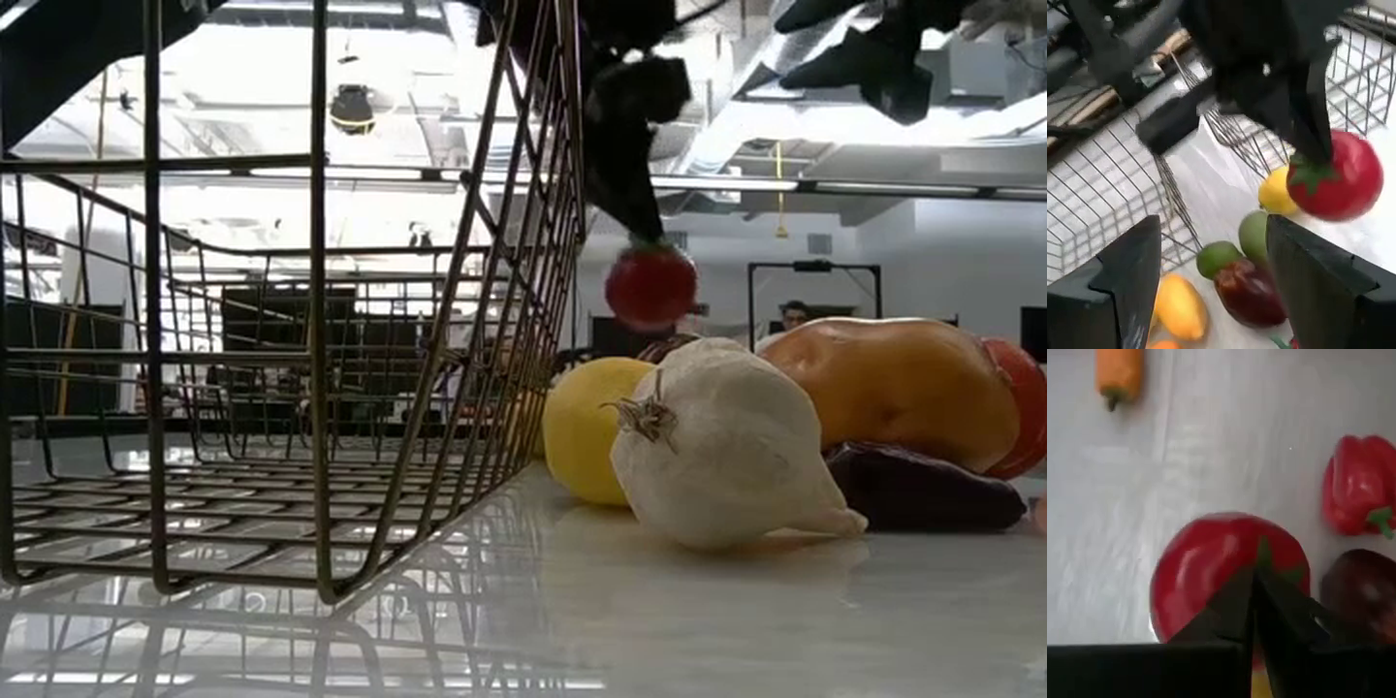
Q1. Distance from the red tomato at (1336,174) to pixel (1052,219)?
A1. 539mm

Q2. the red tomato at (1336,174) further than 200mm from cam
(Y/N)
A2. Y

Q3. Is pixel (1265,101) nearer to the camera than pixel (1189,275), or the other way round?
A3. Pixel (1265,101)

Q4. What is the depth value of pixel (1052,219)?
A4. 573mm

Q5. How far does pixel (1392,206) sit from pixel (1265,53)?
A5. 262mm

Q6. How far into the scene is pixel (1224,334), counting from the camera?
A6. 347mm

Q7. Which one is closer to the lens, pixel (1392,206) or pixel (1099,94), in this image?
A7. Pixel (1392,206)

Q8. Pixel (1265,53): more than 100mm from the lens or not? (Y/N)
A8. Y

